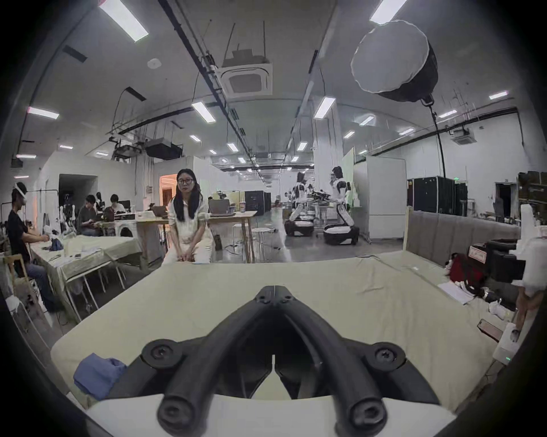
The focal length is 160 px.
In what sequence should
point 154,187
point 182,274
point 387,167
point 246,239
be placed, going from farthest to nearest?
1. point 154,187
2. point 387,167
3. point 246,239
4. point 182,274

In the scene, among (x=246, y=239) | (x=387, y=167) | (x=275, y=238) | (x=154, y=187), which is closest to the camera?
(x=246, y=239)

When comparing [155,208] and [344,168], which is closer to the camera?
[155,208]

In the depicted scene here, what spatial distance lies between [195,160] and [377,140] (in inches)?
347.35

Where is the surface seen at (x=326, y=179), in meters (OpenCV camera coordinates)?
(1.969, -1.472, 5.798)

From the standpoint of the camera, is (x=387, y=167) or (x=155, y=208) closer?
(x=155, y=208)

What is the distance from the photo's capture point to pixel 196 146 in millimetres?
7162

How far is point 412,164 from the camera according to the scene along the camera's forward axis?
5.233 metres

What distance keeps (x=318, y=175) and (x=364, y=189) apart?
295.0 cm

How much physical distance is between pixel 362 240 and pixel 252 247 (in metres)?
2.312

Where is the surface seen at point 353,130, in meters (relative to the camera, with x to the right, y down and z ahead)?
(3.730, -4.154, 6.256)

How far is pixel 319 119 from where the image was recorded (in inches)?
216.71

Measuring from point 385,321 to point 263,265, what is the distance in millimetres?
812

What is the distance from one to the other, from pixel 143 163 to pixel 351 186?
8.041 meters

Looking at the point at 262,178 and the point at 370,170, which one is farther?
the point at 262,178

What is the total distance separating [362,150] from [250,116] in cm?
555.3

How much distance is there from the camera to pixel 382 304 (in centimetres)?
53.8

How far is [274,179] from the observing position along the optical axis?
806.7cm

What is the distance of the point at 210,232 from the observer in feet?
5.042

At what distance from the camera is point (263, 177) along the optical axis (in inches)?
317.07

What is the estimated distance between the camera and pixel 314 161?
19.672 ft

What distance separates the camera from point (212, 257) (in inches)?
53.93

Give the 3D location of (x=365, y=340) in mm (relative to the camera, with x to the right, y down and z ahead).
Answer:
(296, 395, 374)
